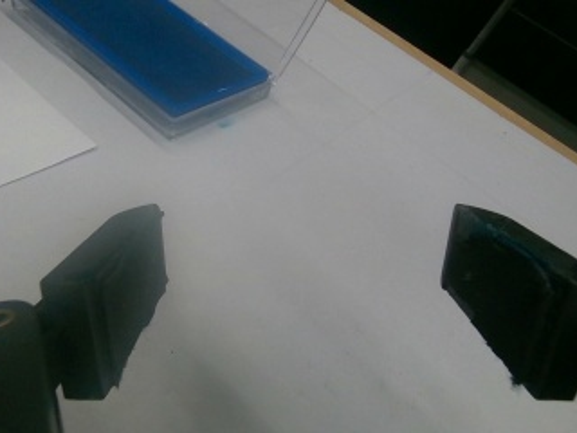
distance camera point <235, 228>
17.9 cm.
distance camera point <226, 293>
15.6 cm.
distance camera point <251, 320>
15.2 cm.
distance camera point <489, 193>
28.1 cm.
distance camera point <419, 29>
159.5 cm.
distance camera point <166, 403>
12.3 cm.
